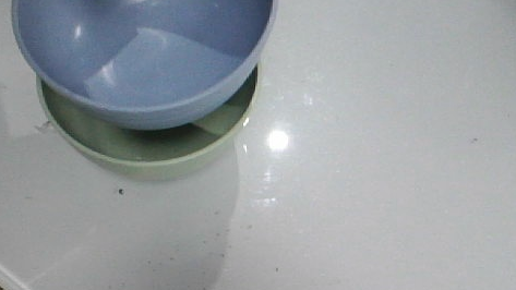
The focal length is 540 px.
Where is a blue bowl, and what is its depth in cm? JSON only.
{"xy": [147, 48], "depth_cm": 36.9}
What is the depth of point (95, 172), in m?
0.361
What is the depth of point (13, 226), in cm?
34.5
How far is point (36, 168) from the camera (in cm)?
36.2
